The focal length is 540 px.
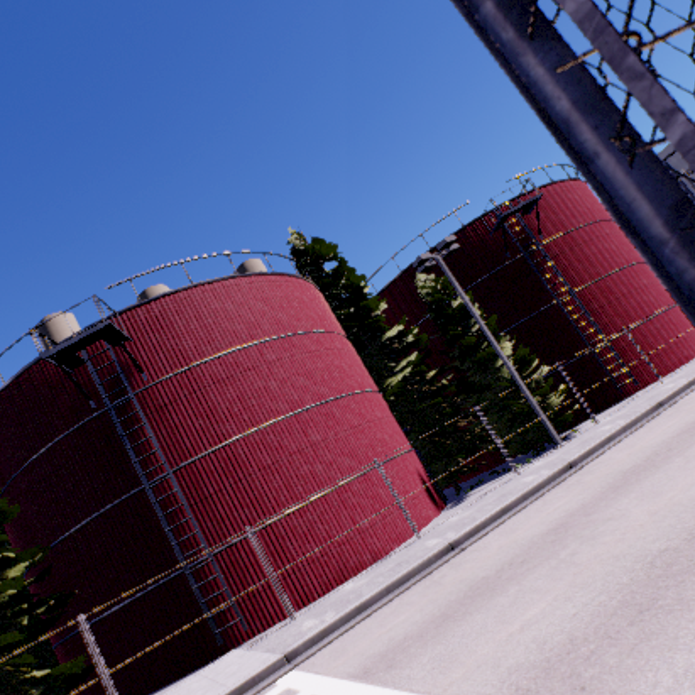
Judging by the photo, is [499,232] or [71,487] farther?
[499,232]

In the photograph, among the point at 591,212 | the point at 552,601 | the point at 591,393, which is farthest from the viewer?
the point at 591,212

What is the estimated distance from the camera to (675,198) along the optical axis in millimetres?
605

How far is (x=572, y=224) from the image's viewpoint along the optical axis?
104 ft

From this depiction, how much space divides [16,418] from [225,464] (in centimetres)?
833

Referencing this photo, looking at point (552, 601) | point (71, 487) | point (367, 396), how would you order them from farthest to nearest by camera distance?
point (367, 396) > point (71, 487) > point (552, 601)

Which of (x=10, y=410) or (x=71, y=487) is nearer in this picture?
(x=71, y=487)

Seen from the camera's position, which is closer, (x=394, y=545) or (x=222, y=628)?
(x=222, y=628)

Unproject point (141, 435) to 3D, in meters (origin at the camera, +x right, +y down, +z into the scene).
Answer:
(-7.20, 3.10, 18.05)

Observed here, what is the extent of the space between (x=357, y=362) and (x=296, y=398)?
5667 millimetres

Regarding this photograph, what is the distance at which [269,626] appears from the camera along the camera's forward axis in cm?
1641

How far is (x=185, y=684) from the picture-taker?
13.7 meters

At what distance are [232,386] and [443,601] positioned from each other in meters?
11.8

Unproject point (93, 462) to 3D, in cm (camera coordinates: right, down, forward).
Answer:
(-890, 406, 1795)

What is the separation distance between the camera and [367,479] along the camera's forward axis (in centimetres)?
2014

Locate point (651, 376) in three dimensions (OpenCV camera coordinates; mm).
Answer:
(15379, 1662, 28908)

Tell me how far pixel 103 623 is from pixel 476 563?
13.4m

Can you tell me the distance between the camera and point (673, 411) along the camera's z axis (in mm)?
17173

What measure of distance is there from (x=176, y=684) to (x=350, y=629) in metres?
8.01

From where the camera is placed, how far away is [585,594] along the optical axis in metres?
6.70

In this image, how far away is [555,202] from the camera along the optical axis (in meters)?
32.2

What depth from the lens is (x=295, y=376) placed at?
2080cm

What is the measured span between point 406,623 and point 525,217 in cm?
2631
